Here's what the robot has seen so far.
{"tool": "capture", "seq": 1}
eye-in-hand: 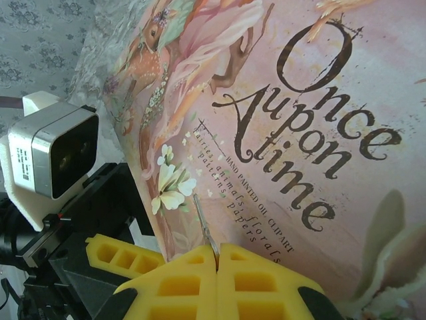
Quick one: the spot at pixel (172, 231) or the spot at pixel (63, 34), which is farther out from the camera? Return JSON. {"result": "spot at pixel (63, 34)"}
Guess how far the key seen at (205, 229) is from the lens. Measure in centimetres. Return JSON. {"result_cm": 11.1}
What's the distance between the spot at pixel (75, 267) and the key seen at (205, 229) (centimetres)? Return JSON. {"result_cm": 6.2}
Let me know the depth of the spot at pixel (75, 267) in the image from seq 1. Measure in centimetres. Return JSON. {"result_cm": 11.7}
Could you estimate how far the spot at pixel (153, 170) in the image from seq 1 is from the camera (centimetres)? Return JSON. {"result_cm": 14.3}
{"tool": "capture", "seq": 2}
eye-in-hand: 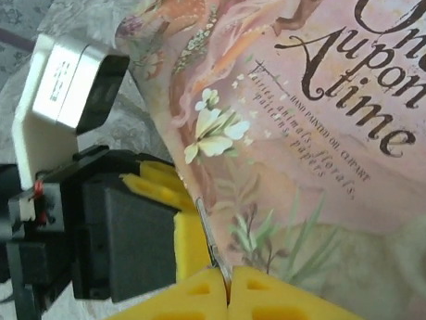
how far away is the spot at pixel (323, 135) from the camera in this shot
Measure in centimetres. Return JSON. {"result_cm": 13.0}
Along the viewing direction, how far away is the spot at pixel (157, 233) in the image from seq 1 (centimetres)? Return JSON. {"result_cm": 13.4}
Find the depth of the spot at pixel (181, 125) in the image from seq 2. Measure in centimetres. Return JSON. {"result_cm": 17.4}
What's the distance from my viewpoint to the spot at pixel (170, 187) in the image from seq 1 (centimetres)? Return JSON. {"result_cm": 13.2}
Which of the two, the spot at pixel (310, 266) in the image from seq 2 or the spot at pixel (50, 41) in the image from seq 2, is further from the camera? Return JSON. {"result": "spot at pixel (50, 41) in the image from seq 2"}
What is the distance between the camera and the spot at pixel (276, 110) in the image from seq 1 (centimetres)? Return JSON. {"result_cm": 9.9}
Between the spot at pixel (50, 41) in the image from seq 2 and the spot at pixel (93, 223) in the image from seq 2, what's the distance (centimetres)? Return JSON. {"result_cm": 7.9}
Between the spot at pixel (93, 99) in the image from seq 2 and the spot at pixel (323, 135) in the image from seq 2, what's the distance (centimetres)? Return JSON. {"result_cm": 9.6}
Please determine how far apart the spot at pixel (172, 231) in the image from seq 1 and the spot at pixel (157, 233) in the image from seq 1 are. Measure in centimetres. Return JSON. {"result_cm": 1.3}
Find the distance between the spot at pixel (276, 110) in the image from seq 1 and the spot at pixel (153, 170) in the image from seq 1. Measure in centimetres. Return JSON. {"result_cm": 7.6}
